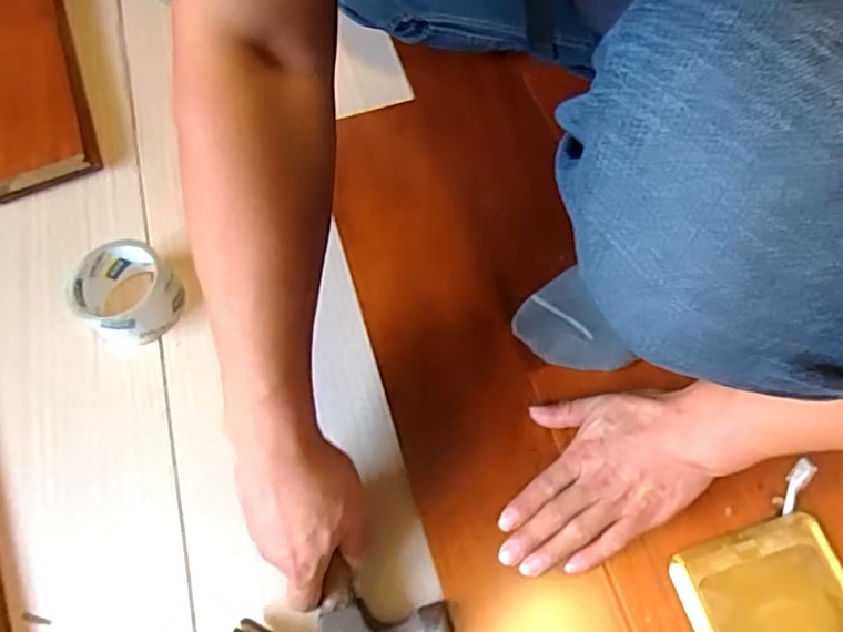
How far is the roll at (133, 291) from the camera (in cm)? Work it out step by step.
Edge pixels: (67, 291), (185, 291)
Physical size ≈ 11.3 cm
Size in the image = 185 - 67 = 118 px
Focal length ≈ 650 px
Depth = focal length · physical size / size in the image = 650 · 11.3 / 118 = 62.2 cm
